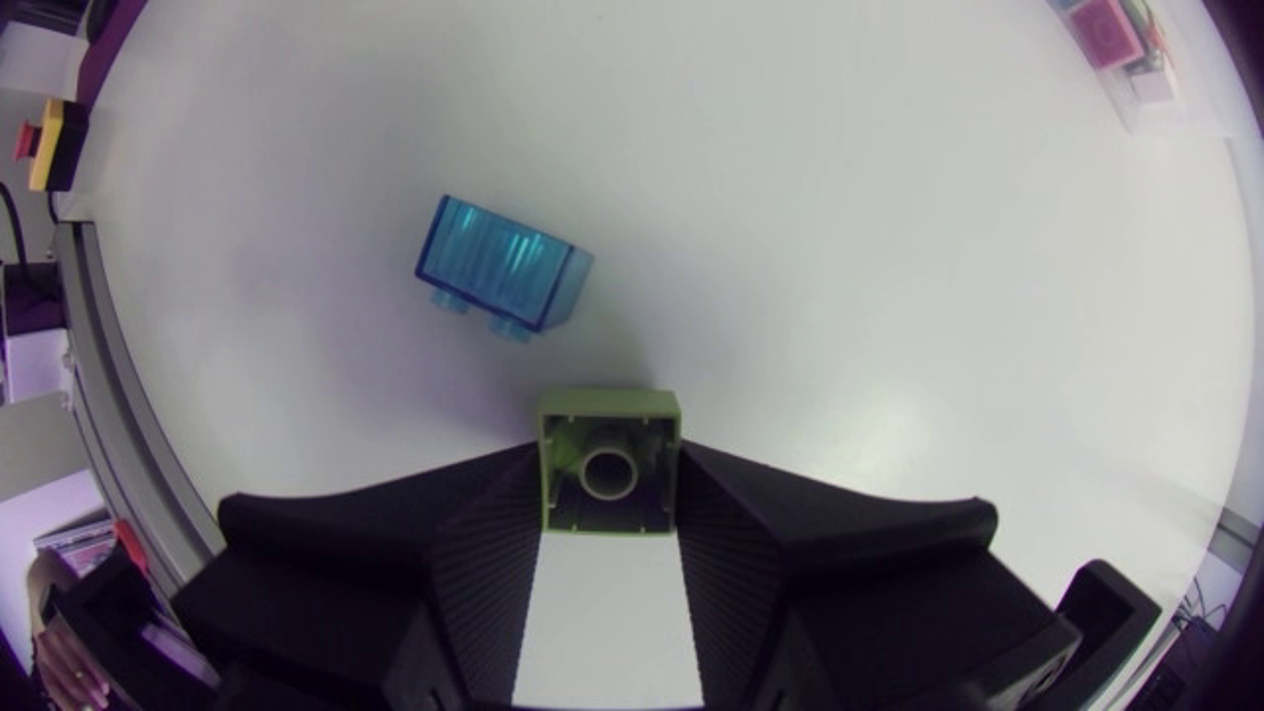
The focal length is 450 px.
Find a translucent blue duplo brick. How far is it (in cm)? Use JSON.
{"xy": [502, 267], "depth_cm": 8.8}
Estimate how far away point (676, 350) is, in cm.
11.7
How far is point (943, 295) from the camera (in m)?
0.109
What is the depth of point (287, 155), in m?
0.121
